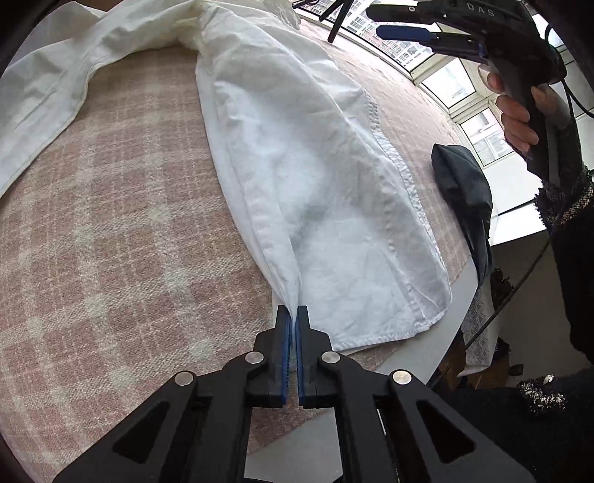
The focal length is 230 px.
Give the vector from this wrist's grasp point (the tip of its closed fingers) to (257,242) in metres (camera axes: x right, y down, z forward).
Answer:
(-0.024, -0.041, 0.017)

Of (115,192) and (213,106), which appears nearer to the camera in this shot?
(115,192)

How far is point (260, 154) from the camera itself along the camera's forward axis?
0.167 metres

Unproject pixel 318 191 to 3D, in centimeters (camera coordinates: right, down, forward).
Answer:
(2.0, -5.2, 19.2)

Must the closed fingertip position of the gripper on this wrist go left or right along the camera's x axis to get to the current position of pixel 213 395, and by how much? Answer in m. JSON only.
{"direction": "left", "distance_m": 0.025}

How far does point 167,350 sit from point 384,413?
0.122 metres

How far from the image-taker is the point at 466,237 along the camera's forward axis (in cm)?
37.6

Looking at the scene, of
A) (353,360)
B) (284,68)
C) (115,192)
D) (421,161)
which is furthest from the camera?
(421,161)

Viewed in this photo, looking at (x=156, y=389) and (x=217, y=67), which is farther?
(x=217, y=67)

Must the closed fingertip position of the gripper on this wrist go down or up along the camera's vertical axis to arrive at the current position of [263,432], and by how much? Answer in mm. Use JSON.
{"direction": "down", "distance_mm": 90}

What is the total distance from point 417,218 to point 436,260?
5.4 cm

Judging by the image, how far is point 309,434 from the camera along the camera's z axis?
0.436ft

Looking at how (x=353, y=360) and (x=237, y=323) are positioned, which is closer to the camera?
(x=353, y=360)

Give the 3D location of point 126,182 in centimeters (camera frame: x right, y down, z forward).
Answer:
(-12.2, -5.1, 12.8)

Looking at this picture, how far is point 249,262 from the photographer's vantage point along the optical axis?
158 millimetres

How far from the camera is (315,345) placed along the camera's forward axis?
9.2 centimetres

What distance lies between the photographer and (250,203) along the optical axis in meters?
0.150

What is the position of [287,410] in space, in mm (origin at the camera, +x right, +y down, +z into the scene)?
(-5, 111, 133)

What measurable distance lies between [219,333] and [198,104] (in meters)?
0.204

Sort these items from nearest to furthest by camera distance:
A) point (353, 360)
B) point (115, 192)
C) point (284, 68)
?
point (353, 360), point (115, 192), point (284, 68)

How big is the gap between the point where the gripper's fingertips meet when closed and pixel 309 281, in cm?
4.3

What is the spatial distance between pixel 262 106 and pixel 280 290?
16.9cm

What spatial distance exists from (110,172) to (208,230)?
0.309 feet

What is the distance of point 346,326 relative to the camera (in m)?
0.173

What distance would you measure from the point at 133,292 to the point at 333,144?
0.204 meters

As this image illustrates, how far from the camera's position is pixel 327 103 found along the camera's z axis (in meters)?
0.187

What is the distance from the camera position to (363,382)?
0.065 m
